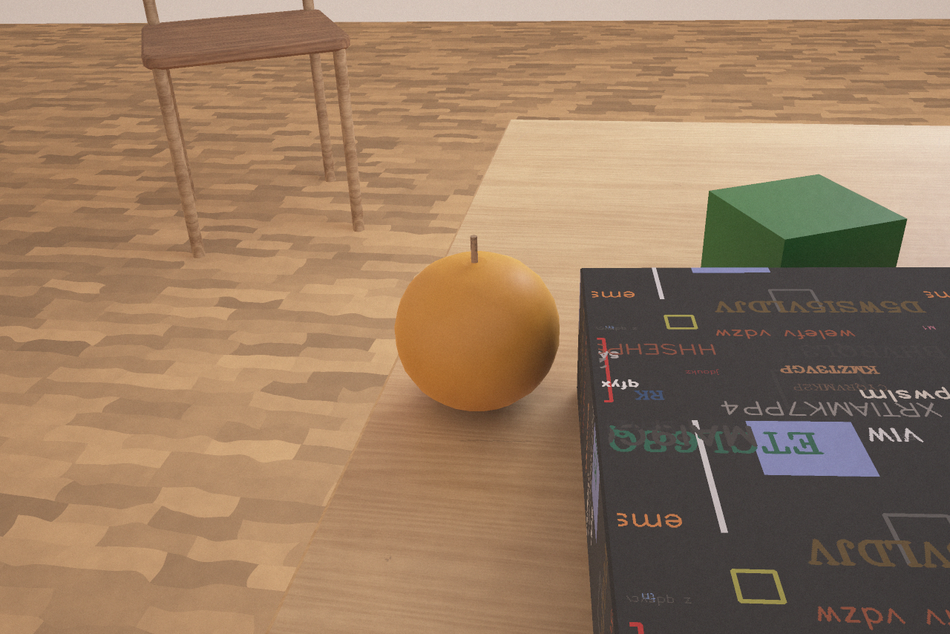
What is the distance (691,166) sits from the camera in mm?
553

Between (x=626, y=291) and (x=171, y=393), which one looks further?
(x=171, y=393)

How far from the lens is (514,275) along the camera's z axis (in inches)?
11.86

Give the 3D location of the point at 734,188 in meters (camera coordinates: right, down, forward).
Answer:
(0.113, -0.056, 0.366)

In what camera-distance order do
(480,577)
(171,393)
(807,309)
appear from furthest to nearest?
(171,393), (807,309), (480,577)

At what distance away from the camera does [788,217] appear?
336 mm

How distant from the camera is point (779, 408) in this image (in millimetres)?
227

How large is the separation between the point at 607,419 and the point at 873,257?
173mm

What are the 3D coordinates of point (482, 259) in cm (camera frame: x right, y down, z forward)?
(0.3, -2.1, 30.7)

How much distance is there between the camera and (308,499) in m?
1.209

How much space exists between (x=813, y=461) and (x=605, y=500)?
54 mm

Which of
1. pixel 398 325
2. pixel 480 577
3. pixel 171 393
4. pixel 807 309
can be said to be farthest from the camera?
pixel 171 393

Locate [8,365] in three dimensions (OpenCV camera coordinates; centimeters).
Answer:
(-86.8, 9.0, 156.3)

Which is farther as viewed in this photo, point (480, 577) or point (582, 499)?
point (582, 499)

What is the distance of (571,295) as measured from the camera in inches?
15.83

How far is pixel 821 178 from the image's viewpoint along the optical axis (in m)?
0.372

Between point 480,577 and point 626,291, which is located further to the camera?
point 626,291

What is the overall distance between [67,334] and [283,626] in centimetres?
160.9

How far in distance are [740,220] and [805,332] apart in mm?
95

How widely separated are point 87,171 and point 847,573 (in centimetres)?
270.5

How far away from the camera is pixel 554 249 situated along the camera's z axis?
1.473ft

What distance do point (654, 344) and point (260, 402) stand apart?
1.253 meters

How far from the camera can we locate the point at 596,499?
21.8cm
